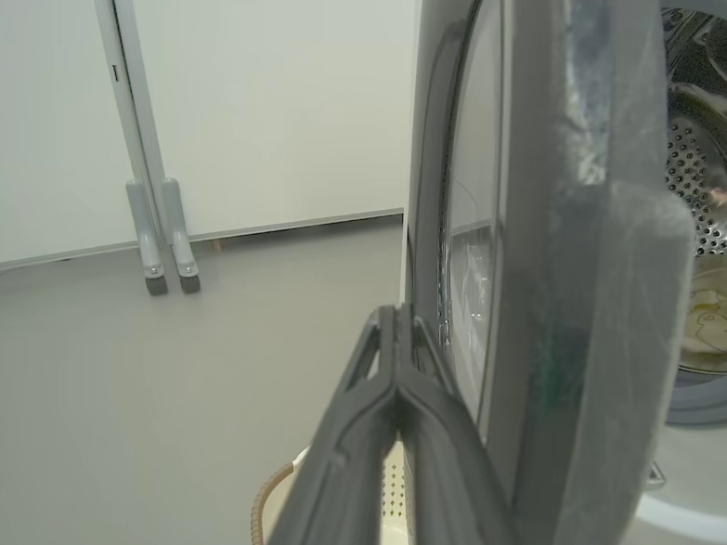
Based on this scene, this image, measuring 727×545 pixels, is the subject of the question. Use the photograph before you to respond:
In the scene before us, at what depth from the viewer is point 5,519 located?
0.607m

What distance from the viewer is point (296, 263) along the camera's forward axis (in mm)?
1276

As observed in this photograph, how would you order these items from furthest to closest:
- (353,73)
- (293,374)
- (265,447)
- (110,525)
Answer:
(353,73)
(293,374)
(265,447)
(110,525)

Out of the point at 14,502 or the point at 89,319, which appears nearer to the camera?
the point at 14,502

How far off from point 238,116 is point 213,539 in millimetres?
1011

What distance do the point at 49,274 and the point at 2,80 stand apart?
0.439 m

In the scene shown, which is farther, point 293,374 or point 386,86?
point 386,86

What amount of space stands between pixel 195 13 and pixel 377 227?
0.781m

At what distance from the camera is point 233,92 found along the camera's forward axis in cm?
122.1

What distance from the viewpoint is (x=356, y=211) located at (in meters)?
1.540

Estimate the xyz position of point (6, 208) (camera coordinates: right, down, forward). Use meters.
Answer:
(-0.853, -0.155, 1.149)

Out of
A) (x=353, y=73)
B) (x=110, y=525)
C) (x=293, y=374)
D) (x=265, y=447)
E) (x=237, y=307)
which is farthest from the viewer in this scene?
(x=353, y=73)

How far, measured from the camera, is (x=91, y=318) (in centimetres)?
99.4

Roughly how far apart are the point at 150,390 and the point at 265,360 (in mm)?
197

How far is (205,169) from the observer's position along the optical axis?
1.290 m

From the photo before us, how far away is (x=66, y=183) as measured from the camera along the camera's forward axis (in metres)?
1.167

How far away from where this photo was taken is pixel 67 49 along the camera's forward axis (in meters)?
1.031

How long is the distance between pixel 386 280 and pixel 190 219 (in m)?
0.588

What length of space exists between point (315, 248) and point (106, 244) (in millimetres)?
550

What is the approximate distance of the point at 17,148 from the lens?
3.586 feet

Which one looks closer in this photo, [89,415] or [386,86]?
[89,415]

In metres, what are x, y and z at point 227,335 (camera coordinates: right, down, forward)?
(-0.276, 0.127, 0.971)

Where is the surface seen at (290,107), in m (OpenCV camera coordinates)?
(-0.204, -0.466, 1.296)
